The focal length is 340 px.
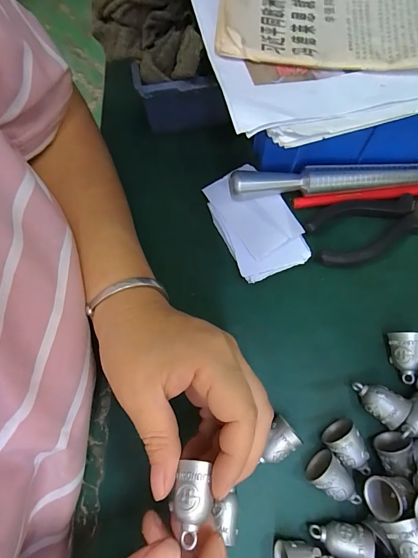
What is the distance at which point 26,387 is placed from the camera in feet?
0.55

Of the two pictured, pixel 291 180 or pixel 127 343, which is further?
pixel 291 180

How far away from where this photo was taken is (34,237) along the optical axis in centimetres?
17.7

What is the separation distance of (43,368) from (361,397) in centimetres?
20.8

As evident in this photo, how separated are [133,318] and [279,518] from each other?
0.17m

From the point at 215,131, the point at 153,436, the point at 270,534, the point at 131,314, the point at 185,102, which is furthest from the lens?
the point at 215,131

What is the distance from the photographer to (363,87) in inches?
8.53

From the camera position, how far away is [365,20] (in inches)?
8.94

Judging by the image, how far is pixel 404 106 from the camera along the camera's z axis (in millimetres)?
212

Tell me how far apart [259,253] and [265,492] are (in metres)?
0.18

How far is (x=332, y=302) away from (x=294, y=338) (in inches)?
1.71

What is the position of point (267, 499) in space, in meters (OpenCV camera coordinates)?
(0.041, 0.156, 0.222)

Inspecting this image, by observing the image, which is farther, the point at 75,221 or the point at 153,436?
the point at 75,221

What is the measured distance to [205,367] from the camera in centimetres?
16.4

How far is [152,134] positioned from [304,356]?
0.23m

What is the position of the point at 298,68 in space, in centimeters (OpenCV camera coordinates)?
(5.7, -13.1, 22.2)

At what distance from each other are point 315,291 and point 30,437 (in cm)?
21.8

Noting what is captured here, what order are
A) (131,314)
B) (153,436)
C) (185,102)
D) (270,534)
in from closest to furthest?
(153,436) < (131,314) < (270,534) < (185,102)

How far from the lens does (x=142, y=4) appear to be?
0.886ft

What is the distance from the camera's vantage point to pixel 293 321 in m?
0.26

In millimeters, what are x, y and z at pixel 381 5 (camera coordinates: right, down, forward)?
(114, -178, 231)

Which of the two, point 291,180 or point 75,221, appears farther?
point 291,180

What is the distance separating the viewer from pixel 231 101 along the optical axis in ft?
0.69
